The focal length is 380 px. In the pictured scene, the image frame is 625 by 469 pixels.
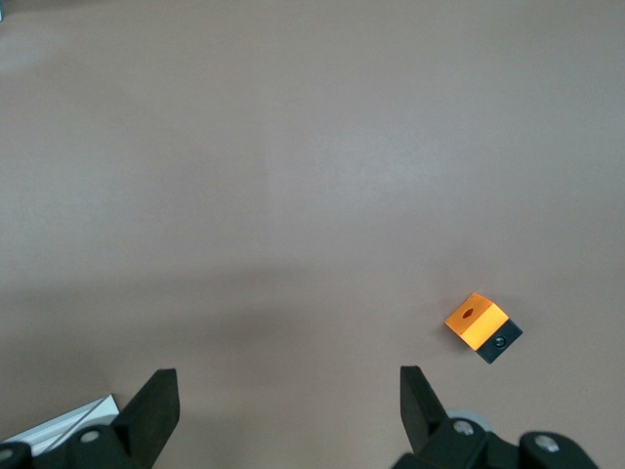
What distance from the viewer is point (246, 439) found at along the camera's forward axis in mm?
657

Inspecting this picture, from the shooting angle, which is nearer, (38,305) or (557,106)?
(557,106)

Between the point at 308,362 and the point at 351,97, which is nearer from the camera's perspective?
the point at 351,97

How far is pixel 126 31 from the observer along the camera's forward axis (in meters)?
0.602

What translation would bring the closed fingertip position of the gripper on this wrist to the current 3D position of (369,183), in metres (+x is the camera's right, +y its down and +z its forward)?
(0.100, -0.146, 0.452)

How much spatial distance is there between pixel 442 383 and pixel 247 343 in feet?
1.117

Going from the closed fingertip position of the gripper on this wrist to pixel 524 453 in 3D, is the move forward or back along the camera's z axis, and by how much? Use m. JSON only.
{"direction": "back", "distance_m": 0.069}

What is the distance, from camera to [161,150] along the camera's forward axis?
618mm

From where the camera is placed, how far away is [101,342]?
2.116 feet

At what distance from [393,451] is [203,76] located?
71.0 centimetres

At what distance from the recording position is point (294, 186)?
61.8 cm

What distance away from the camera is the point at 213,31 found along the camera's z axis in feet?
1.968

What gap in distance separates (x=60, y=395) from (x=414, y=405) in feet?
2.443

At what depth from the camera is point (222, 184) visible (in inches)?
24.42

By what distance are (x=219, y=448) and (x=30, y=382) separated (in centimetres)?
34.8

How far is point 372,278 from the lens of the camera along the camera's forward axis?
2.063ft

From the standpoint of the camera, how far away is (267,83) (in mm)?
605

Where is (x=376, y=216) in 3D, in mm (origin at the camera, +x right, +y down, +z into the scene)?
(101, -32, 620)

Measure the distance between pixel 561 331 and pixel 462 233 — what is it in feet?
0.787

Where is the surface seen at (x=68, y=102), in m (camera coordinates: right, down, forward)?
(-0.403, -0.220, 0.613)

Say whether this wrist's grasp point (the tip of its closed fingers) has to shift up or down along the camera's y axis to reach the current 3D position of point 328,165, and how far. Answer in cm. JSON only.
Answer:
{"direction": "up", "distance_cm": 17.4}

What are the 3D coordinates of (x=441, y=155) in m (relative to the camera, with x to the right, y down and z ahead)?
(0.205, -0.130, 0.610)

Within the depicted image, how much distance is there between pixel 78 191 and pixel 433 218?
0.590 metres

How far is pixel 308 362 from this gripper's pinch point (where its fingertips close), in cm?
50.4
